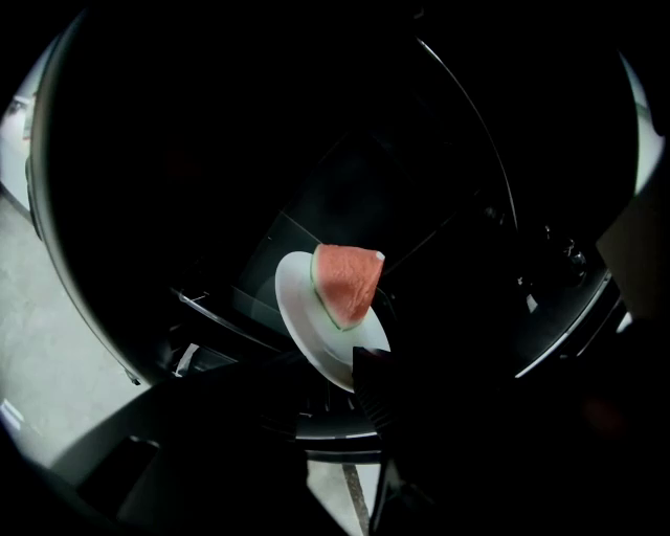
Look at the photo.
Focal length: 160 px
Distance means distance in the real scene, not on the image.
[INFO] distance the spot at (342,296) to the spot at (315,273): 3.3 cm
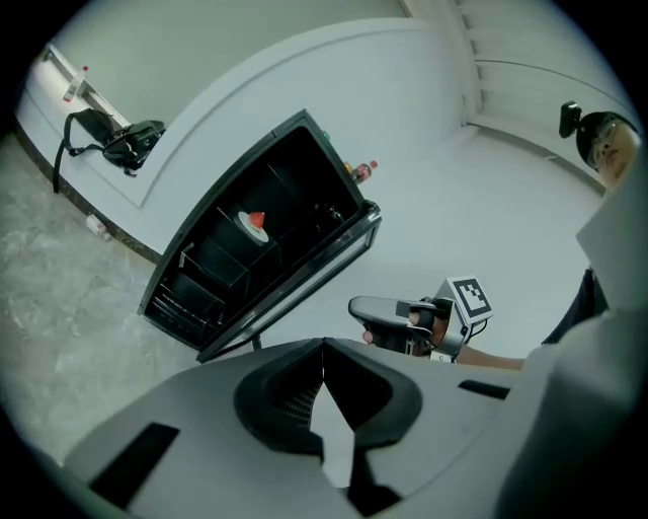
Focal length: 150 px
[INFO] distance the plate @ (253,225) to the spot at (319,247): 27.5 cm
